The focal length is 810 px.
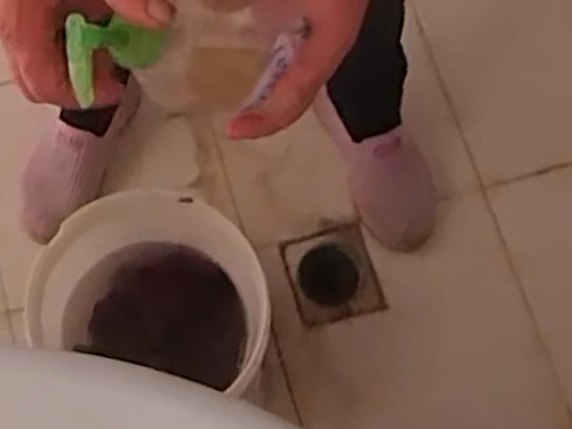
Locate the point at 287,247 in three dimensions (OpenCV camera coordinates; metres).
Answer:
(0.002, 0.041, 0.997)

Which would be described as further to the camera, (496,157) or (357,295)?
(496,157)

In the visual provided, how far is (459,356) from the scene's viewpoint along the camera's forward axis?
100.6cm

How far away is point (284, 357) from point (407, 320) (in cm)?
16.0

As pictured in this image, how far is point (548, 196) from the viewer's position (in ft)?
3.61

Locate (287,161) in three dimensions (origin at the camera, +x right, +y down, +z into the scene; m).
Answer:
(0.001, -0.066, 1.051)

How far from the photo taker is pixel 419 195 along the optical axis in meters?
0.98

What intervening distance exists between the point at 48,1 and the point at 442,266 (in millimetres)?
705

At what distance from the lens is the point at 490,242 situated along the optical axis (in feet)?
3.39

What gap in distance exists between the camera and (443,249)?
102.1cm

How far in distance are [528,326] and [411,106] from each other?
1.025ft

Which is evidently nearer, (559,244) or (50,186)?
(50,186)

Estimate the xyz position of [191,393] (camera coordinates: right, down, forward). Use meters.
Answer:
(-0.020, 0.037, 0.166)

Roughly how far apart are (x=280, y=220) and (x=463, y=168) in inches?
9.36

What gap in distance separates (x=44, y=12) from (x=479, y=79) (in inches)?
33.66

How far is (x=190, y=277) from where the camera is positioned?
87.0 cm

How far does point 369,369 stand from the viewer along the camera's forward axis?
3.195 feet

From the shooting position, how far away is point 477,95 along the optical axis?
1.16m

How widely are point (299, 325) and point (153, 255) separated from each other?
0.677ft

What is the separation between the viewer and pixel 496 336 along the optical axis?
101.7 cm
